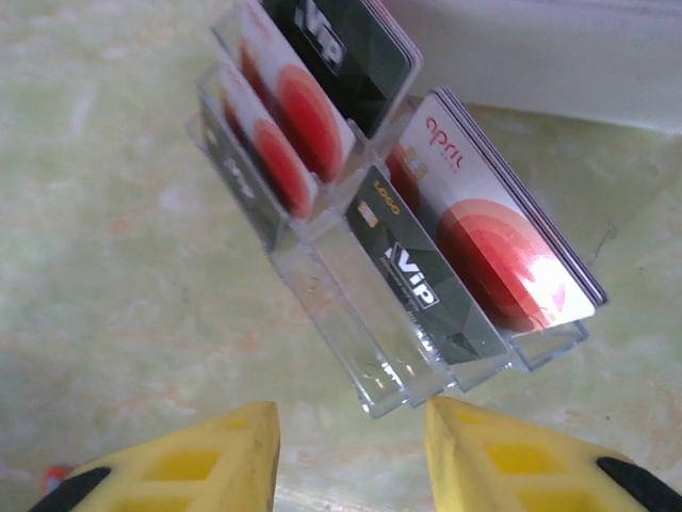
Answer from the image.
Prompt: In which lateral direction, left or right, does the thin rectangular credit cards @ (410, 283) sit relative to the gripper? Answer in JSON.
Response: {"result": "right"}

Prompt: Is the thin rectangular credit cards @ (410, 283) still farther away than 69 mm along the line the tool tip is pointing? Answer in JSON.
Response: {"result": true}

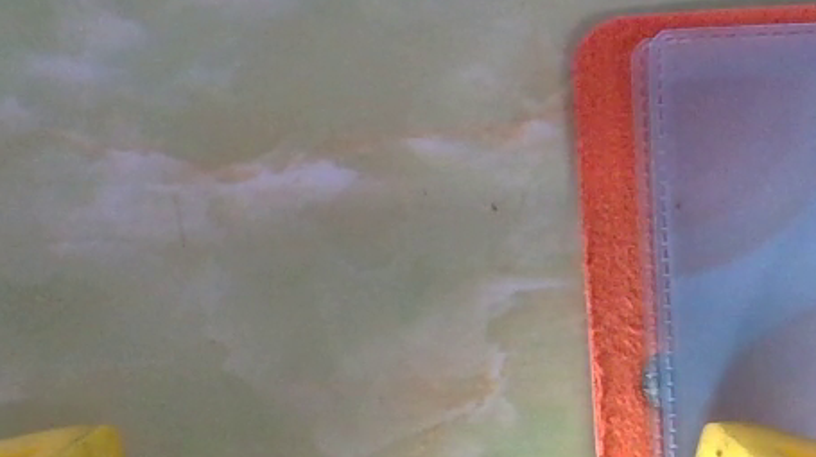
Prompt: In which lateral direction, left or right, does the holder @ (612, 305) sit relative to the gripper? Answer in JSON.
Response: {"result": "right"}

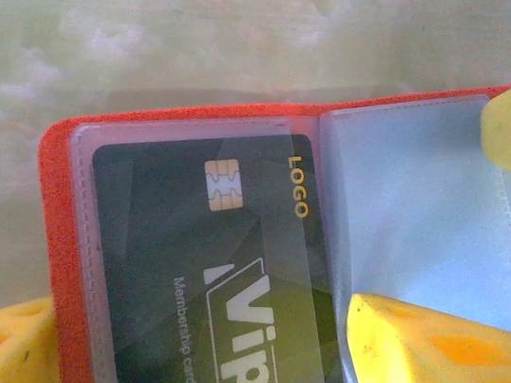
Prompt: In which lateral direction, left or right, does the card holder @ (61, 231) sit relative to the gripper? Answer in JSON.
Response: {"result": "left"}

